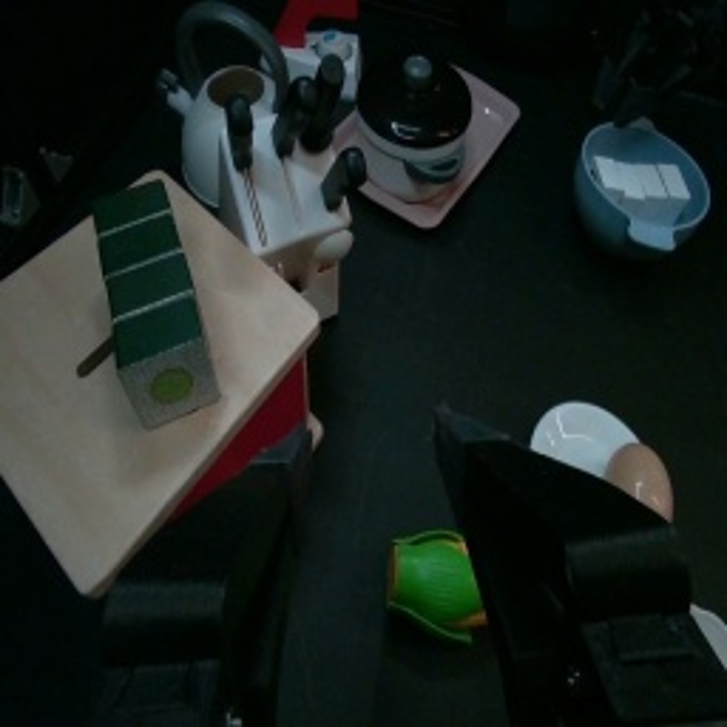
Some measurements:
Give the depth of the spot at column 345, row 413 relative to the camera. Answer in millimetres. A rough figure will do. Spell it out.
three hundred eighty-nine millimetres
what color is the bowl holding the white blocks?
the bowl is light blue.
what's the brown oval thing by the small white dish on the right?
looks like an egg
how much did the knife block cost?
can't tell from the photo
